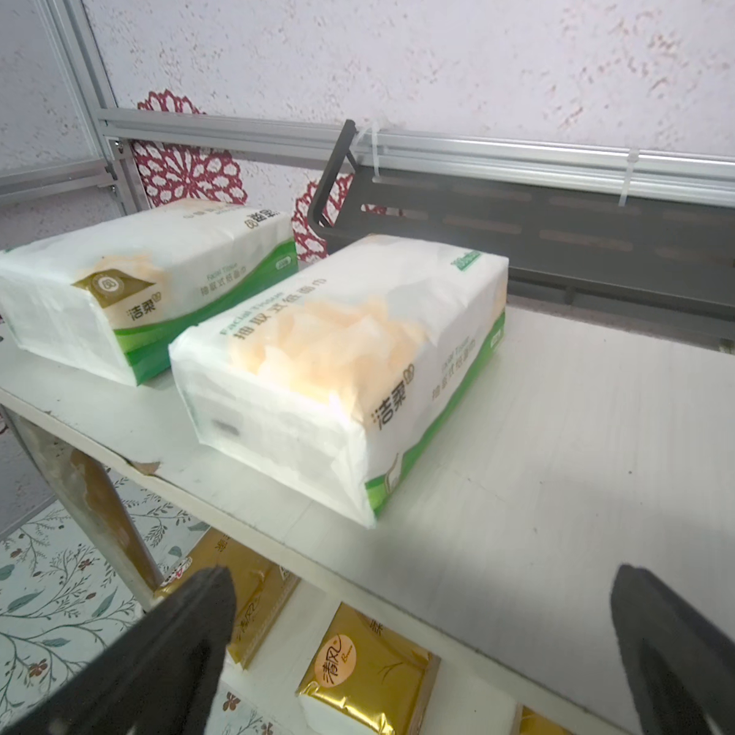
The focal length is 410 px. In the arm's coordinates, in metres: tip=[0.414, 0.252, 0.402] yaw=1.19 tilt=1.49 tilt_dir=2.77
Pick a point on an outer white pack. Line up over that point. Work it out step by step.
Outer white pack: pixel (323, 378)
Spot straight below the gripper: (428, 675)
Error right in the picture ≈ -0.030 m
Error up in the picture ≈ 0.051 m
Picture right, in the arm's axes = (cos(yaw), sin(yaw)) = (cos(1.19), sin(1.19)) = (0.372, 0.928)
Picture up, in the arm's axes = (-sin(yaw), cos(yaw)) = (-0.928, 0.372)
Move = error right × picture right + error up × picture up = -0.030 × (0.372, 0.928) + 0.051 × (-0.928, 0.372) = (-0.058, -0.009) m
Target = tip + move = (0.414, 0.252) + (-0.058, -0.009) = (0.356, 0.243) m
Distance to move = √((-0.058)² + (-0.009)²) = 0.059 m
Lined up to begin with (within 0.02 m)? 0.059 ≥ 0.02, so no
